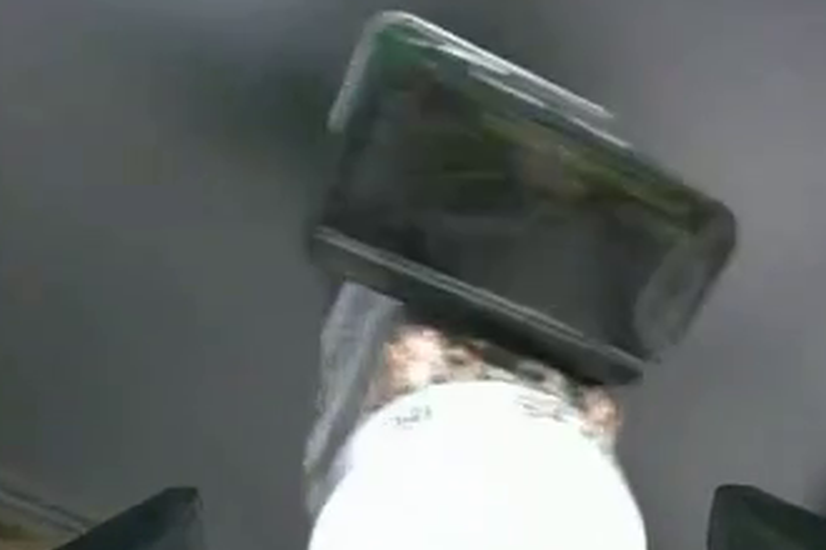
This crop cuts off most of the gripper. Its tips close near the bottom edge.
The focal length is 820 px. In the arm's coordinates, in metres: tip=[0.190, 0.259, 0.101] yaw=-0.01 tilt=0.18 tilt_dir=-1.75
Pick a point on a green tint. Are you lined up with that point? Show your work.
Green tint: at (516, 183)
Where the gripper would land: (472, 468)
Gap right in the picture ≈ 0.006 m
Gap up in the picture ≈ 0.037 m
Picture right, in the arm's axes = (cos(yaw), sin(yaw)) = (cos(-0.01), sin(-0.01)) = (1.000, -0.010)
Picture up, in the arm's axes = (-sin(yaw), cos(yaw)) = (0.010, 1.000)
Move = gap right · picture right + gap up · picture up = 0.006 · (1.000, -0.010) + 0.037 · (0.010, 1.000) = (0.006, 0.037) m
Goal = tip + move = (0.190, 0.259) + (0.006, 0.037) = (0.196, 0.296) m
Length of the move = √(0.006² + 0.037²) = 0.037 m
Lined up (within 0.02 m)? 0.037 ≥ 0.02, so no
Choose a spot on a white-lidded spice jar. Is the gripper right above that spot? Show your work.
White-lidded spice jar: at (476, 541)
Where the gripper would land: (472, 468)
Gap right in the picture ≈ 0.001 m
Gap up in the picture ≈ -0.012 m
Picture right, in the arm's axes = (cos(yaw), sin(yaw)) = (cos(-0.01), sin(-0.01)) = (1.000, -0.010)
Picture up, in the arm's axes = (-sin(yaw), cos(yaw)) = (0.010, 1.000)
Move = gap right · picture right + gap up · picture up = 0.001 · (1.000, -0.010) + (-0.012) · (0.010, 1.000) = (0.001, -0.012) m
Goal = tip + move = (0.190, 0.259) + (0.001, -0.012) = (0.191, 0.247) m
Length of the move = √(0.001² + (-0.012)²) = 0.012 m
Lined up (within 0.02 m)? 0.012 < 0.02, so yes
